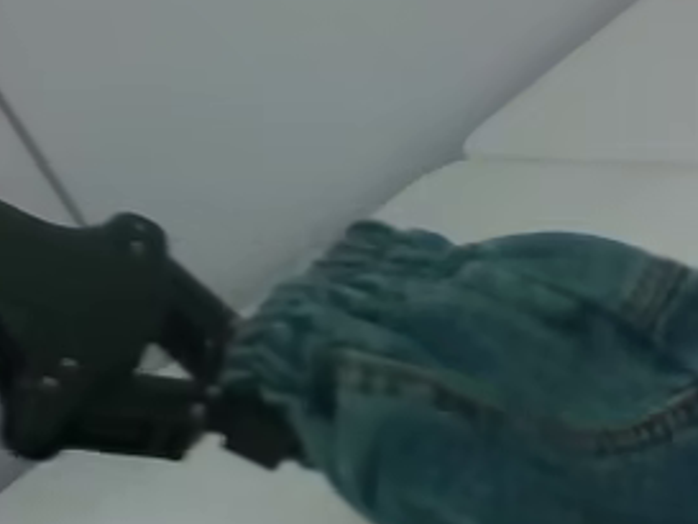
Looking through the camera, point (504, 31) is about 0.877 m away.
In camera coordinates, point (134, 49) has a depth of 0.777 m.
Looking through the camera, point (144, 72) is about 0.782 m away.
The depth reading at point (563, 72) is 0.898 m.
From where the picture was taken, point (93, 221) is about 0.785 m away.
